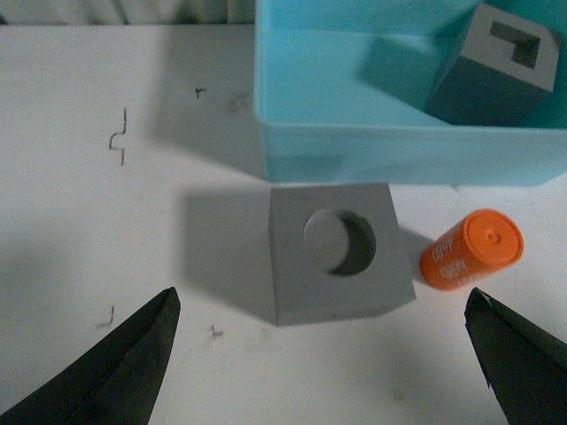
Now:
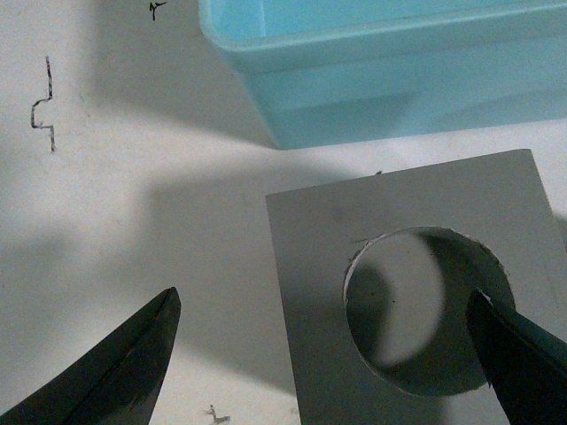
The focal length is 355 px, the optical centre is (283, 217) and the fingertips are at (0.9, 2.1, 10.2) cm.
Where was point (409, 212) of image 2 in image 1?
[335, 202]
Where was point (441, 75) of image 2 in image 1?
[358, 149]
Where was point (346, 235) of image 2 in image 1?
[306, 208]
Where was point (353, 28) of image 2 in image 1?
[320, 122]
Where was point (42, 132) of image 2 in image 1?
[116, 152]
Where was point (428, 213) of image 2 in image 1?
[343, 204]
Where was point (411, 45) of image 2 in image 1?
[344, 134]
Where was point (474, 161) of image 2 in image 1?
[364, 185]
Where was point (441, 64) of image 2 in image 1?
[358, 144]
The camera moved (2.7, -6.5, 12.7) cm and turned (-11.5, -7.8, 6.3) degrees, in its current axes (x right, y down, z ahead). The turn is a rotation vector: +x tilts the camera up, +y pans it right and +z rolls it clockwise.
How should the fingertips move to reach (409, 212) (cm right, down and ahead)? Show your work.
Match in image 1: (335, 202)
Lens distortion: small
Corrected for the turn = (335, 202) rotated by (11.5, 7.8, -6.3) degrees = (382, 119)
Parallax in y = 119 - 212 = -93 px
Pixels from centre = 119 - 217 = -98 px
Depth = (focal length * move down - pixels from centre * move ahead) / parallax = (355 * (-6.5) - (-98) * 12.7) / (-93) = (-2307.5 - (-1244.6)) / (-93) = -1062.9 / (-93) = 11.4 cm
Right of the camera = (x - centre x) * depth / focal length = (409 - 283) * 11.4 / 355 = 4.0 cm
Down from the camera = (y - centre y) * depth / focal length = (212 - 217) * 11.4 / 355 = -0.2 cm
Offset = (right, down, depth) - fingertips = (4.0, -0.2, 11.4) - (0.9, 2.1, 10.2) = (3.1, -2.3, 1.2) cm
Would the fingertips close on that exact spot? no
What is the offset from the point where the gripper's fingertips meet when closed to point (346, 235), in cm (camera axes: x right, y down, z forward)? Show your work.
Match in image 1: (306, 208)
Lens distortion: small
Corrected for the turn = (306, 208) rotated by (11.5, 7.8, -6.3) degrees = (351, 129)
Parallax in y = 129 - 235 = -106 px
Pixels from centre = 129 - 217 = -88 px
Depth = (focal length * move down - pixels from centre * move ahead) / parallax = (355 * (-6.5) - (-88) * 12.7) / (-106) = (-2307.5 - (-1117.6)) / (-106) = -1189.9 / (-106) = 11.2 cm
Right of the camera = (x - centre x) * depth / focal length = (346 - 283) * 11.2 / 355 = 2.0 cm
Down from the camera = (y - centre y) * depth / focal length = (235 - 217) * 11.2 / 355 = 0.6 cm
Offset = (right, down, depth) - fingertips = (2.0, 0.6, 11.2) - (0.9, 2.1, 10.2) = (1.1, -1.5, 1.0) cm
Would the fingertips close on that exact spot? no
